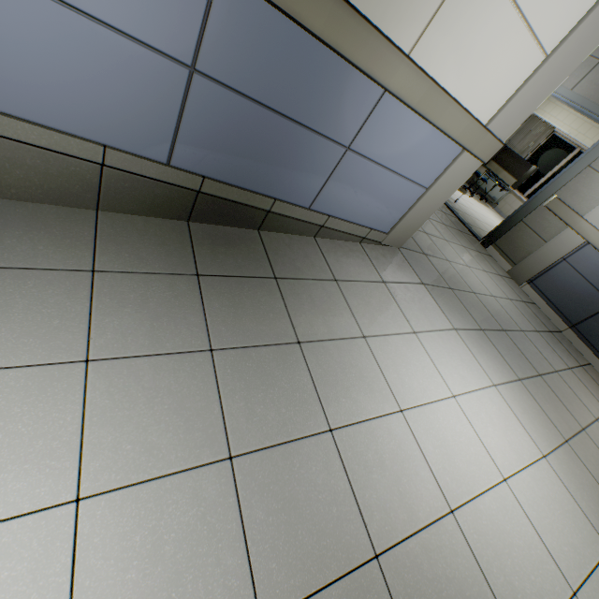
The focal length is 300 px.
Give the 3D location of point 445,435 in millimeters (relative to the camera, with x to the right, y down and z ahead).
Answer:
(850, 795, 1749)

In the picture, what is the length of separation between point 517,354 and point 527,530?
1.71 metres

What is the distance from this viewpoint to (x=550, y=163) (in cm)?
871

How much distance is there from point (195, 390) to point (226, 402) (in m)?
0.15

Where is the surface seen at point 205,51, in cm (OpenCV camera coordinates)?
(-42, -112, 135)

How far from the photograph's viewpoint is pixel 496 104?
2064mm

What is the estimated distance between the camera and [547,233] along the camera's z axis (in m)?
4.47

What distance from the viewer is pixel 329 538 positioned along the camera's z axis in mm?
1185

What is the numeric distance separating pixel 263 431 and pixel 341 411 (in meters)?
0.44

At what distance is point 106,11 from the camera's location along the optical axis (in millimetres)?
1160

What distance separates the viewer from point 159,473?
1.10 m

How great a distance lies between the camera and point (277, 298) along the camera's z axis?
190cm

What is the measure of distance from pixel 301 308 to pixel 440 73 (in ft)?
5.32

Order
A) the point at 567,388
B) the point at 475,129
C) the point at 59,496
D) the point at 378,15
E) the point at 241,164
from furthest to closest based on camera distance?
the point at 567,388
the point at 475,129
the point at 241,164
the point at 378,15
the point at 59,496

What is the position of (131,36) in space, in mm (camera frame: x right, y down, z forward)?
(-693, -1087, 1235)

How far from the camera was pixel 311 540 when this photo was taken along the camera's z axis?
45.5 inches

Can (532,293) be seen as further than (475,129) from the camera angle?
Yes

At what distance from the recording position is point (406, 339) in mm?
2164

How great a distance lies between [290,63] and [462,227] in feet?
15.8

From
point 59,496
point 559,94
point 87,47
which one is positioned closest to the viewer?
point 59,496

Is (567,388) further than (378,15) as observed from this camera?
Yes

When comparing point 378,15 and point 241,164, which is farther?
point 241,164

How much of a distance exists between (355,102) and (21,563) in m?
2.37
